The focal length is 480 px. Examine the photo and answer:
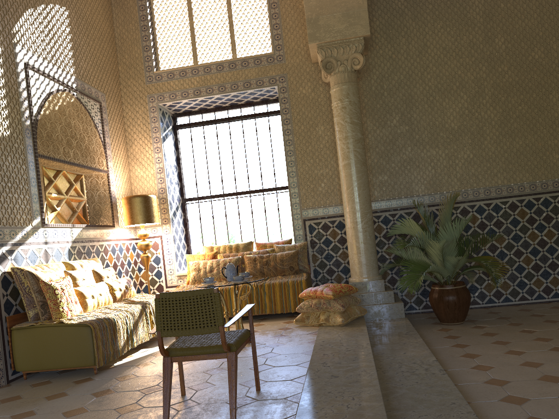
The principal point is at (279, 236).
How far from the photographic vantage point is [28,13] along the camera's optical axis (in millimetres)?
8043

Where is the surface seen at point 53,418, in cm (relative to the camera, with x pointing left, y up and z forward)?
(232, -187, 497)

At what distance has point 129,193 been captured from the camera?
36.5ft

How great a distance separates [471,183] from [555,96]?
2440 mm

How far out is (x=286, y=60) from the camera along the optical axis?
35.3 ft

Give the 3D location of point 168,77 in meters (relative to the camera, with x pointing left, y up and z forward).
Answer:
(2.56, 3.66, 11.13)

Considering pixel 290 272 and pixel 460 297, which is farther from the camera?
pixel 290 272

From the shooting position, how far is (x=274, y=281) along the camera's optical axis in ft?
31.6

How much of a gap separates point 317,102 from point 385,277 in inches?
163

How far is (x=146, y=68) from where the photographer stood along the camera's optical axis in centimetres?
1120

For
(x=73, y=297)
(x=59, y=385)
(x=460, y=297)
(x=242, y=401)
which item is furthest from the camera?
(x=460, y=297)

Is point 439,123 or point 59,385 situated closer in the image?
point 59,385

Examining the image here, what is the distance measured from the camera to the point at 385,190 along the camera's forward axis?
10.5 m

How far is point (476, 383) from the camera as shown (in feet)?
18.7

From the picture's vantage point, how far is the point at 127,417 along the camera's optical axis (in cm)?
476

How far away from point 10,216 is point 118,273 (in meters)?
3.36

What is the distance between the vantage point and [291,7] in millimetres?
10738

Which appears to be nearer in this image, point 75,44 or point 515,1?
point 75,44

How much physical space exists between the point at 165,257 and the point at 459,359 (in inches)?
272

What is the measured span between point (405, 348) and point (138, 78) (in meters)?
8.50

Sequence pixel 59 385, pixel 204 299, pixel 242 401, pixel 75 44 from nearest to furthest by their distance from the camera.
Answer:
pixel 204 299, pixel 242 401, pixel 59 385, pixel 75 44

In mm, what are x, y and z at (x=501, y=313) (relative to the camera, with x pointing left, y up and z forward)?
(-4360, -1520, 9474)

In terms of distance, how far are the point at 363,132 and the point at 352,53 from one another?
1560mm
